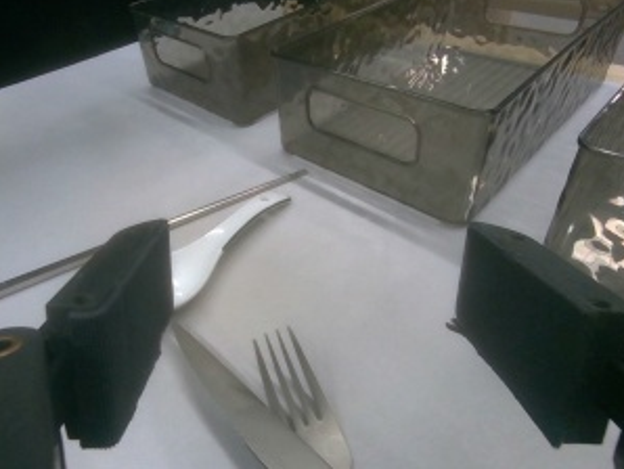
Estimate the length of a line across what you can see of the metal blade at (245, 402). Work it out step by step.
True span: about 1.4 cm
Endpoints: (231, 418), (254, 394)
Span in the image = sqrt((254 - 231)^2 + (418 - 394)^2) = 33 px
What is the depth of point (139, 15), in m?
0.409
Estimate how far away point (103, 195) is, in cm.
32.6
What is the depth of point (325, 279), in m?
0.249
